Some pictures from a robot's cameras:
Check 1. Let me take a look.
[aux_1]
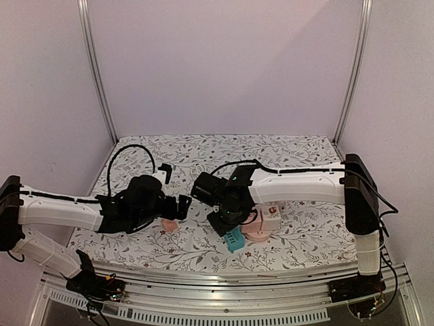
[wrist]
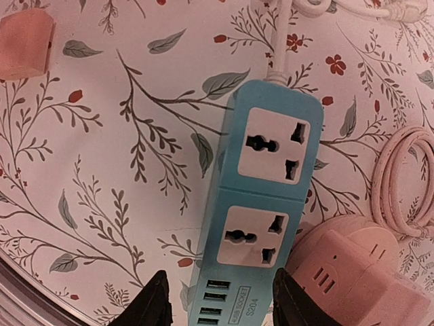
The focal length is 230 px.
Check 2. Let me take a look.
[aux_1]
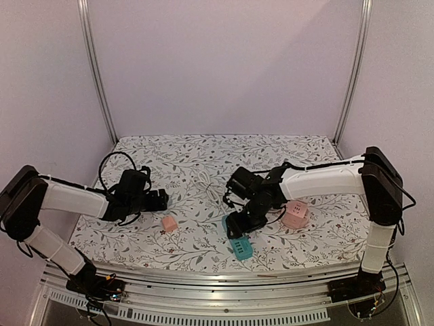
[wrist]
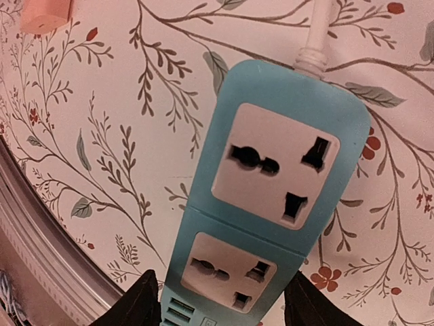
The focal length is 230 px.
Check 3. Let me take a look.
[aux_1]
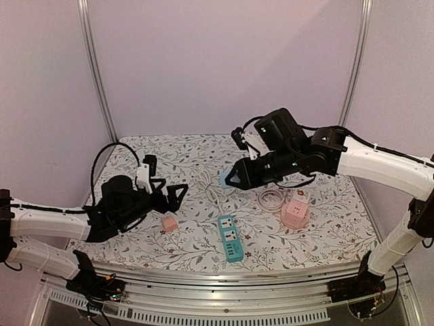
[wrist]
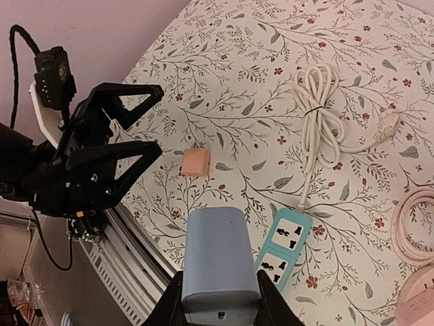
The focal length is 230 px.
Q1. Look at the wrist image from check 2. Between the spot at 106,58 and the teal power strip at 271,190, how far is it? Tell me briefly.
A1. Around 119 millimetres.

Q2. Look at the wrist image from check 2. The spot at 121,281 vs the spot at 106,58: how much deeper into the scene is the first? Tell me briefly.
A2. Roughly 39 millimetres farther from the camera.

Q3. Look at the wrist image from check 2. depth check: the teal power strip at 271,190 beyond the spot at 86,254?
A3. No.

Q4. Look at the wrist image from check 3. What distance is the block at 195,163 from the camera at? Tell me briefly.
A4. The camera is 371 millimetres from the block at 195,163.

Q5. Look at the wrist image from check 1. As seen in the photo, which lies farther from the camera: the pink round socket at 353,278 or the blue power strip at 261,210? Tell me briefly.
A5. I think the blue power strip.

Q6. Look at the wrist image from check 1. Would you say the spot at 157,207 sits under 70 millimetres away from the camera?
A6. No.

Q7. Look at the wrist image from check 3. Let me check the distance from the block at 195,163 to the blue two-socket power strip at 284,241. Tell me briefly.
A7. ~183 millimetres

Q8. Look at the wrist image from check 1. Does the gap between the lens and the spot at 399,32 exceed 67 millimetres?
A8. Yes.

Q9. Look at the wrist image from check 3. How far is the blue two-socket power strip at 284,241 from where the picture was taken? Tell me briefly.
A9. It's roughly 277 millimetres from the lens.

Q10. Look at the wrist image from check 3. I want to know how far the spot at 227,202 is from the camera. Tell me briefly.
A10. Maybe 358 millimetres.

